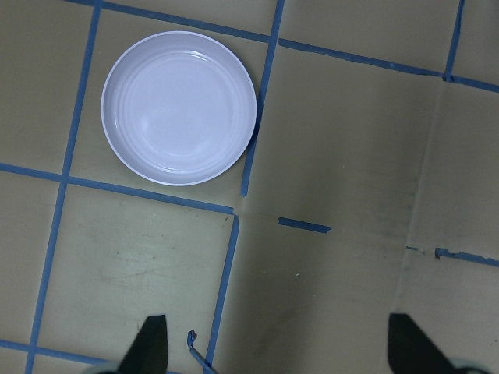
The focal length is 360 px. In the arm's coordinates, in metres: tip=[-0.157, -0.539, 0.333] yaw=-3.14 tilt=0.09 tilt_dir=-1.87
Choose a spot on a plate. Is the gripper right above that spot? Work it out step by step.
Plate: pixel (179, 100)
Spot straight below the gripper: (254, 224)
Error right in the image: about -0.100 m
Error up in the image: about 0.170 m
Image right, in the arm's axes = (cos(yaw), sin(yaw)) = (cos(-3.14), sin(-3.14)) = (-1.000, -0.002)
Image up, in the arm's axes = (-sin(yaw), cos(yaw)) = (0.002, -1.000)
Move = error right * image right + error up * image up = -0.100 * (-1.000, -0.002) + 0.170 * (0.002, -1.000) = (0.100, -0.170) m
New position = tip + move = (-0.157, -0.539) + (0.100, -0.170) = (-0.057, -0.709) m
Length of the move = sqrt(0.100^2 + (-0.170)^2) = 0.197 m
Lined up (within 0.02 m)? 0.197 >= 0.02, so no
